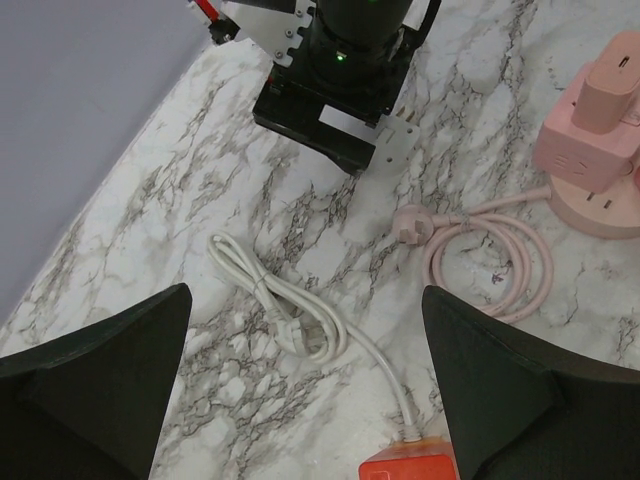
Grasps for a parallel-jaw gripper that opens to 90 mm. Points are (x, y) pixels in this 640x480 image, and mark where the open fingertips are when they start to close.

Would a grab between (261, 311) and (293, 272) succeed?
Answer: Yes

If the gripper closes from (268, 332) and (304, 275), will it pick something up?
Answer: Yes

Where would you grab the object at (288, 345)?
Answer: [[261, 314], [293, 270]]

